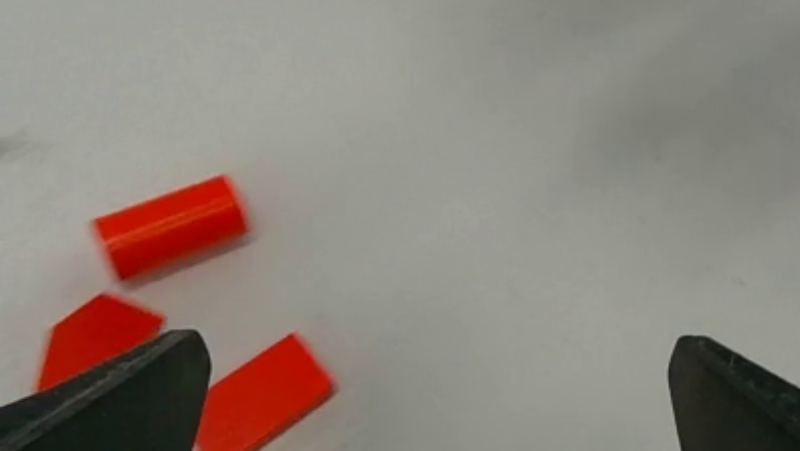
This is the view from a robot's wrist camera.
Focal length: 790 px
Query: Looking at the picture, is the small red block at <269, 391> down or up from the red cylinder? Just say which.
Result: down
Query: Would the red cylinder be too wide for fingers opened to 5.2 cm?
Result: Nope.
